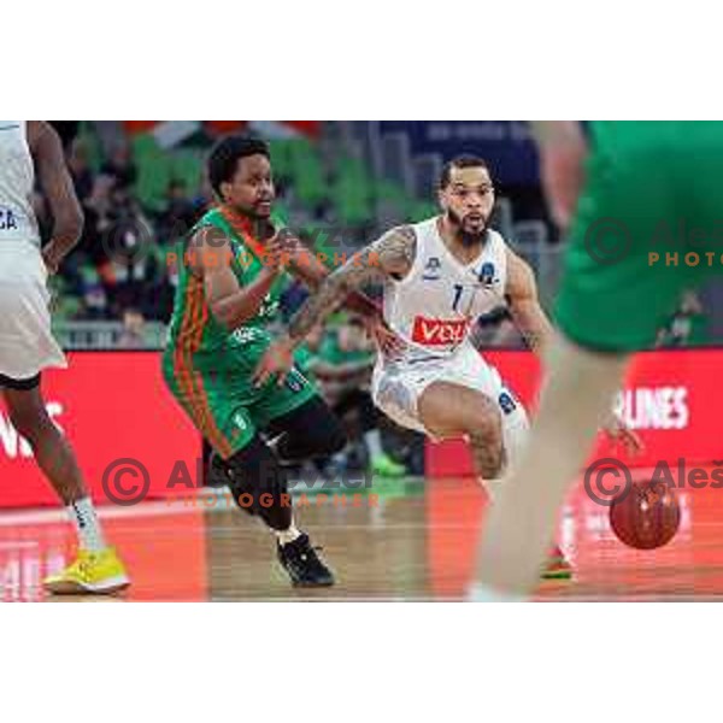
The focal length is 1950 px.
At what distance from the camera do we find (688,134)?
3715mm

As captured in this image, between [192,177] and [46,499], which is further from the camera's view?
[192,177]

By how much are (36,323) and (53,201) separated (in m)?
0.52

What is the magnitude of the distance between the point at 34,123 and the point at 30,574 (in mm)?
2430

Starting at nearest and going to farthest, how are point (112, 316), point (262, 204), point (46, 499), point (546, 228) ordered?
point (262, 204) → point (46, 499) → point (112, 316) → point (546, 228)

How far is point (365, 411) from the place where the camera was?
1645 centimetres

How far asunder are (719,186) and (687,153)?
9cm

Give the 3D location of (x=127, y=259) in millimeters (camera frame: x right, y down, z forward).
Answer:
(-2068, -898, 17219)

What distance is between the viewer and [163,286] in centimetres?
1589

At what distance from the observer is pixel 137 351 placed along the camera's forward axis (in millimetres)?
13992

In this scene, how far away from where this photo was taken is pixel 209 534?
457 inches

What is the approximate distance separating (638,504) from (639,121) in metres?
4.72

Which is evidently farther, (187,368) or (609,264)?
(187,368)

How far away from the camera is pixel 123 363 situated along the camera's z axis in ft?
45.5

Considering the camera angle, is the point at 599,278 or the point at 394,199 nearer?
the point at 599,278

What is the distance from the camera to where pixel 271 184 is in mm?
8258

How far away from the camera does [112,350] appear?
45.9 ft

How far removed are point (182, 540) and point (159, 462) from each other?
9.56ft

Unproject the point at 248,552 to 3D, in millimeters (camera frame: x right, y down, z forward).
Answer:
(-599, 1015, 10375)

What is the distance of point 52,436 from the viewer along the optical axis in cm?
790

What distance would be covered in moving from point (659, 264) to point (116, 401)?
10.3 meters

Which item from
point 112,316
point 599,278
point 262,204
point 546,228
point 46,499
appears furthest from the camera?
point 546,228

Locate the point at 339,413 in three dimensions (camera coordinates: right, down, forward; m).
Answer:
(-0.19, 0.44, 16.38)
